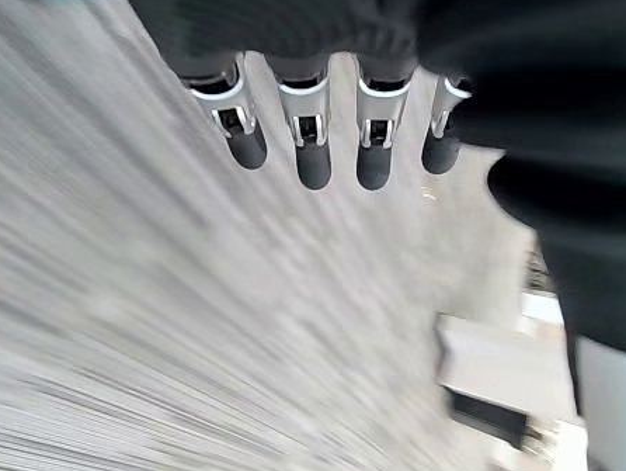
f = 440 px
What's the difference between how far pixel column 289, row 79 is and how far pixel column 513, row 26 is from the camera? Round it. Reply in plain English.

In this image, pixel column 289, row 79 is behind pixel column 513, row 26 by roughly 9cm.

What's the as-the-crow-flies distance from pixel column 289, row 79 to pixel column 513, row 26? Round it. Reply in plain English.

Between pixel column 289, row 79 and pixel column 513, row 26, the distance is 10cm.

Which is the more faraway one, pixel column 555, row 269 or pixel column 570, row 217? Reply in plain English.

For pixel column 555, row 269 versus pixel column 570, row 217, the deeper object is pixel column 555, row 269.

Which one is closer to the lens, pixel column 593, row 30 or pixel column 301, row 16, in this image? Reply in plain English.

Between pixel column 593, row 30 and pixel column 301, row 16, the one that comes first in depth is pixel column 593, row 30.

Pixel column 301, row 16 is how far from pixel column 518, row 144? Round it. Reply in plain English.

Pixel column 518, row 144 and pixel column 301, row 16 sit about 6cm from each other.

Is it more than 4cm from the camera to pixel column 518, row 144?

Yes.

